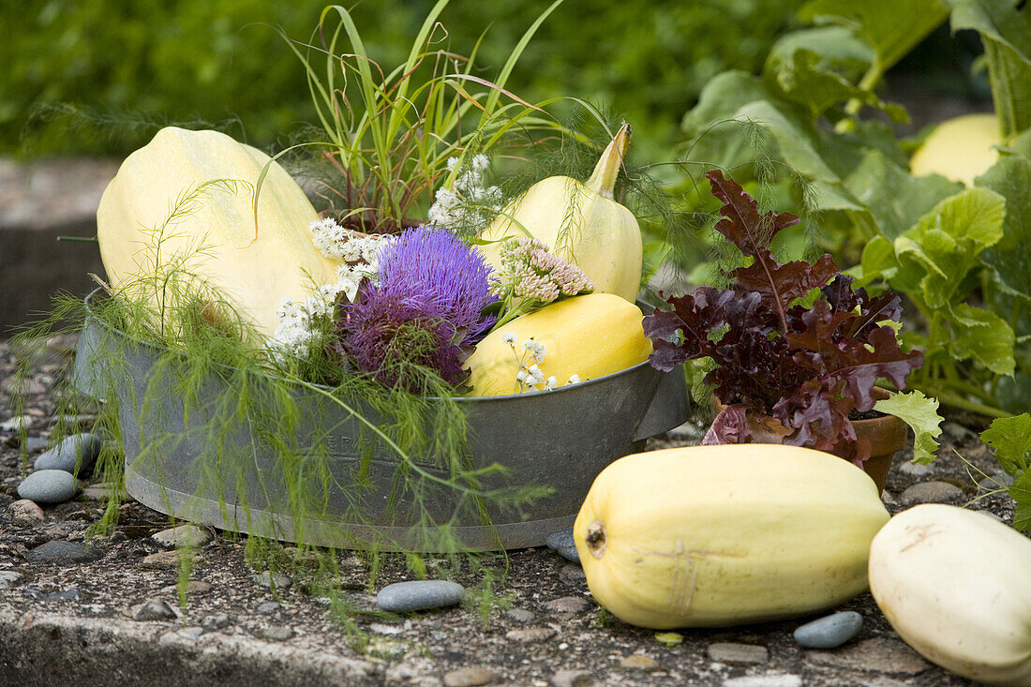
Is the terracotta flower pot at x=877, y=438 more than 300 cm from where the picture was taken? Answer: no
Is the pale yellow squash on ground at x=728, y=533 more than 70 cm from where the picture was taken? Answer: yes
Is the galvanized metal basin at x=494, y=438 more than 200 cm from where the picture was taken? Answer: no
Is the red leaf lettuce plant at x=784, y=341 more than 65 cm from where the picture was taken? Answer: yes
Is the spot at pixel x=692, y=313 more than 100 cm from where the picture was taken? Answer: yes
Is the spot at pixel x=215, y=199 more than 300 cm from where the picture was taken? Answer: no
